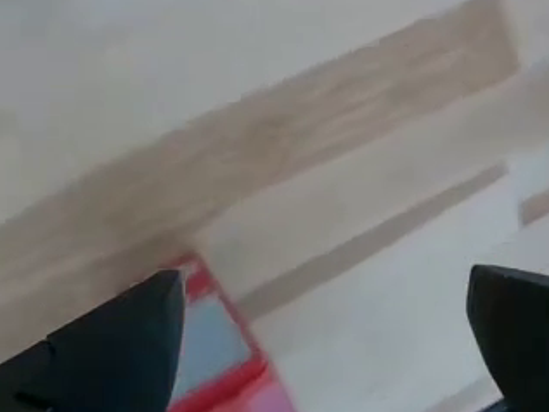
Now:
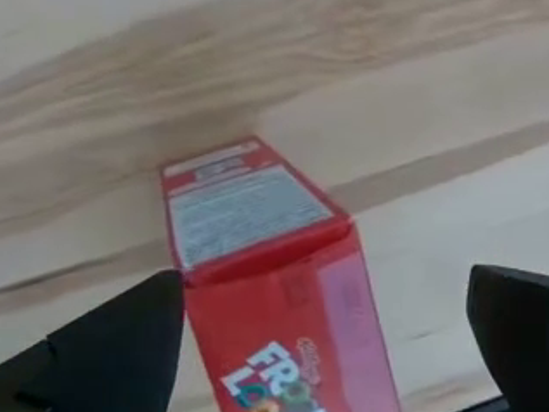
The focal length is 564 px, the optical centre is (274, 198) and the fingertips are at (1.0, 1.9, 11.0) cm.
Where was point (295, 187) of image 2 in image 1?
[223, 322]
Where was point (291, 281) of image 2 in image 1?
out of view
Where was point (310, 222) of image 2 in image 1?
[233, 366]
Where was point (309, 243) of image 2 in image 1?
[229, 382]
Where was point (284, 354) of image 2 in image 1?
out of view
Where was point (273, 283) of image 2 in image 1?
out of view
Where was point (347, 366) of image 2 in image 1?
out of view
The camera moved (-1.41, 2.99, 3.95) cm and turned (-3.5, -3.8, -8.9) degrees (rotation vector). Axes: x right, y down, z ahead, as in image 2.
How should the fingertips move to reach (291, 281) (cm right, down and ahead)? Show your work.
Same point in image 1: out of view, so can't triangulate
Estimated depth ≈ 12.7 cm
Right of the camera = (x − centre x) × depth / focal length = (291 − 274) × 12.7 / 564 = 0.4 cm
Down from the camera = (y − centre y) × depth / focal length = (281 − 198) × 12.7 / 564 = 1.9 cm
Offset = (right, down, depth) − fingertips = (0.4, 1.9, 12.7) − (1.0, 1.9, 11.0) = (-0.6, 0.0, 1.7) cm
Between the fingers? no
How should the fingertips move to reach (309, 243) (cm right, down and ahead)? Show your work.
Same point in image 1: (229, 382)
Lens distortion: small
Without the rotation = (229, 382) rotated by (3.5, 3.8, 8.9) degrees = (242, 338)
Parallax in y = 338 − 243 = 95 px
Pixels from centre = 338 − 198 = 140 px
Depth = (focal length × move down − pixels from centre × move ahead) / parallax = (564 × 2.99 − 140 × 3.95) / 95 = (1686.36 − 553) / 95 = 1133.36 / 95 = 11.9 cm
Right of the camera = (x − centre x) × depth / focal length = (309 − 274) × 11.9 / 564 = 0.7 cm
Down from the camera = (y − centre y) × depth / focal length = (243 − 198) × 11.9 / 564 = 0.9 cm
Offset = (right, down, depth) − fingertips = (0.7, 0.9, 11.9) − (1.0, 1.9, 11.0) = (-0.3, -1.0, 0.9) cm
Between the fingers? maybe
